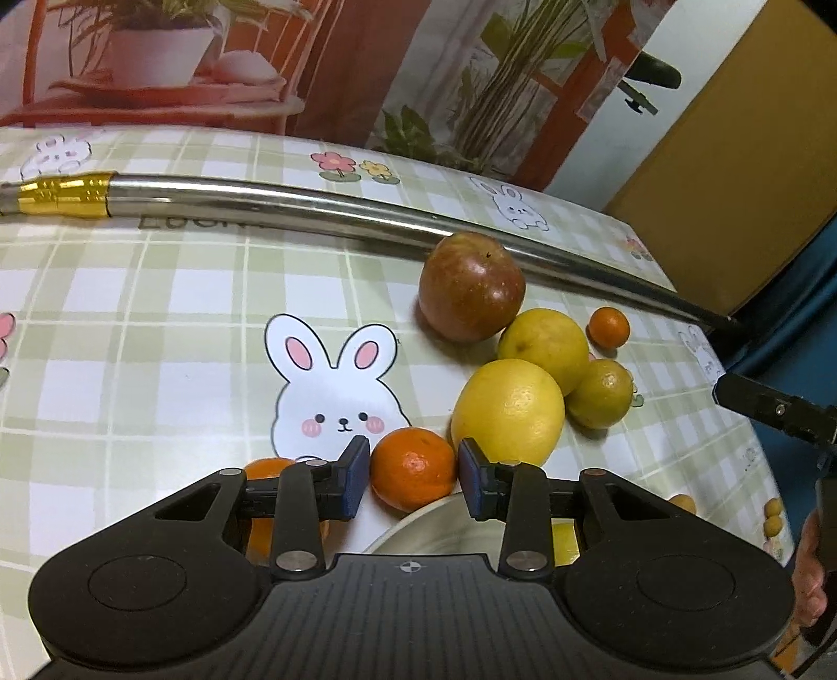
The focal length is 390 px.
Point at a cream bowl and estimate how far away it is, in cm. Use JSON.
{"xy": [434, 529], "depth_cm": 14.8}
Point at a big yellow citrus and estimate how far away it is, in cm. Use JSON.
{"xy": [508, 412], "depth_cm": 16.6}
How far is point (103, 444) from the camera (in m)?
0.124
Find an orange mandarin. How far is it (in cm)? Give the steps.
Location: (413, 467)
Endpoints: (394, 430), (428, 504)
Size in pixels = √((428 - 394)² + (504 - 430)²) = 81 px
Physical size ≈ 3.4 cm
Distance = focal length · physical size / size in pixels = 390 · 3.4 / 81 = 16.4 cm
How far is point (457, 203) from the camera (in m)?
0.349
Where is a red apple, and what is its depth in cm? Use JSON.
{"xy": [471, 287], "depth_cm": 20.2}
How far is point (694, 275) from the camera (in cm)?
53.5
